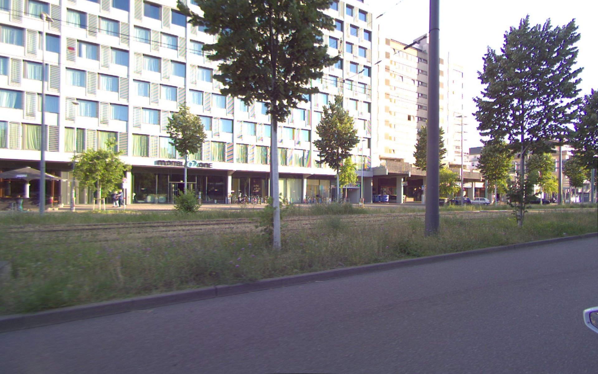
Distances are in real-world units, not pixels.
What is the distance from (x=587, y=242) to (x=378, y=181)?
166 feet

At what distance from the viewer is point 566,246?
27.8 feet

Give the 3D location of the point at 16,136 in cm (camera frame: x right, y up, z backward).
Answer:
(-2609, 463, -2808)

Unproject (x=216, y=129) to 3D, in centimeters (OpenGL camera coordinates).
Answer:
(-1034, 705, -3745)

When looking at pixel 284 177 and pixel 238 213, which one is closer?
pixel 238 213

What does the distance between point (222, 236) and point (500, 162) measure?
31636mm

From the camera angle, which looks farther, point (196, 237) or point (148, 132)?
point (148, 132)

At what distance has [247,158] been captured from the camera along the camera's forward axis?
129 feet

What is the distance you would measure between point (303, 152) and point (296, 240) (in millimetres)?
37879

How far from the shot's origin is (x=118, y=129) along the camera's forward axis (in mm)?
32217

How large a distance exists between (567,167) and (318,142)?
39614 millimetres

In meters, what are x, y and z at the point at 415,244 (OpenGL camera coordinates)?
(2.60, -1.20, -6.98)

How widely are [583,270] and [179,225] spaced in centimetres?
1061

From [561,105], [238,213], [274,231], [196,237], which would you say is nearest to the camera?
[274,231]

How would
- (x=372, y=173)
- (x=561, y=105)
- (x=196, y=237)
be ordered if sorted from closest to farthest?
(x=196, y=237) → (x=561, y=105) → (x=372, y=173)

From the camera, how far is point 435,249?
23.3 feet

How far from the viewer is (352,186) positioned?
53.9 m

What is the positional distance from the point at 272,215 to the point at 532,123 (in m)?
9.97

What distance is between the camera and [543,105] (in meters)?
10.4

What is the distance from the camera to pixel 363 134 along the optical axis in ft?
163

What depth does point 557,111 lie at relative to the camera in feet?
33.6

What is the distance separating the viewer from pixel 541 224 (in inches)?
417

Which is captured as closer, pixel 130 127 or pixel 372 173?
pixel 130 127
